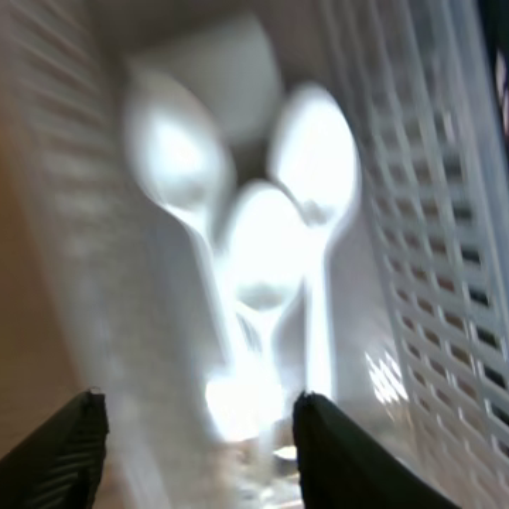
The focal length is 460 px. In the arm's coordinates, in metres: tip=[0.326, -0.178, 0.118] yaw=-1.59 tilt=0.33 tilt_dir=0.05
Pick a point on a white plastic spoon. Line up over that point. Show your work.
White plastic spoon: pixel (311, 164)
Spot straight below the gripper: (197, 290)
Gap right in the picture ≈ 0.049 m
Gap up in the picture ≈ 0.060 m
Picture right, in the arm's axes = (cos(yaw), sin(yaw)) = (cos(-1.59), sin(-1.59)) = (-0.019, -1.000)
Picture up, in the arm's axes = (-sin(yaw), cos(yaw)) = (1.000, -0.019)
Move = gap right · picture right + gap up · picture up = 0.049 · (-0.019, -1.000) + 0.060 · (1.000, -0.019) = (0.059, -0.050) m
New position = tip + move = (0.326, -0.178) + (0.059, -0.050) = (0.385, -0.228) m
Length of the move = √(0.059² + (-0.050)²) = 0.077 m
Lined up to begin with (within 0.02 m)? 0.077 ≥ 0.02, so no
